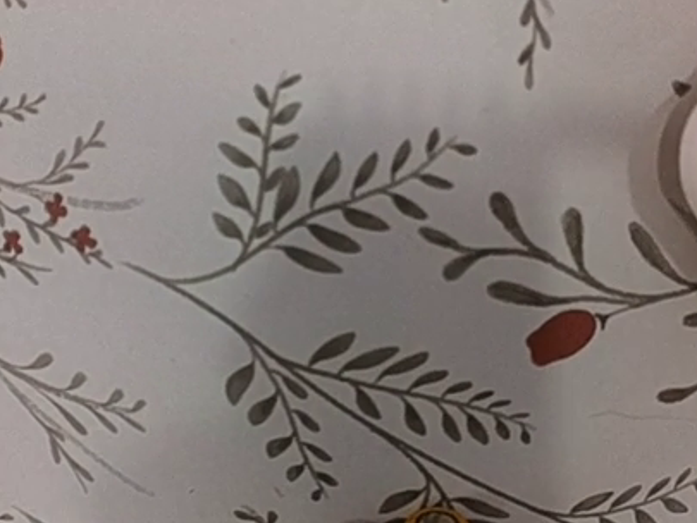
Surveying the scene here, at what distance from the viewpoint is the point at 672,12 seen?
0.229ft

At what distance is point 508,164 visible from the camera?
0.250 ft

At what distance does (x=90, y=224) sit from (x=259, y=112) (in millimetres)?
30

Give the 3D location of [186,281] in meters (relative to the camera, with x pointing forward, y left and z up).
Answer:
(0.082, 0.023, -0.003)

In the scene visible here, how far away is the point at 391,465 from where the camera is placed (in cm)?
8.7

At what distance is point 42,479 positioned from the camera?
0.300 feet

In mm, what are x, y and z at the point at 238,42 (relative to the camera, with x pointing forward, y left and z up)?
(74, 15, 29)

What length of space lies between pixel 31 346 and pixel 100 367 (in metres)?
0.013

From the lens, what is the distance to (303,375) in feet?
0.277

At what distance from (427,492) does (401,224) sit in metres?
0.043

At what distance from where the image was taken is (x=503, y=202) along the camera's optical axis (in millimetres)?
77

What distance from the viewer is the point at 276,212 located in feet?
0.260

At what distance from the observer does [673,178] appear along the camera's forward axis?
0.246 feet

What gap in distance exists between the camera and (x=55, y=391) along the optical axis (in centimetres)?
8.7

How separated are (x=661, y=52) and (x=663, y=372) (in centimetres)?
4.9

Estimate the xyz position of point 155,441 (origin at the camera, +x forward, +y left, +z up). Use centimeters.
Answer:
(8.8, 3.1, -2.8)

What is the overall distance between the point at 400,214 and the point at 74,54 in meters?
0.052

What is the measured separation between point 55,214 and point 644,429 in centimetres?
9.8
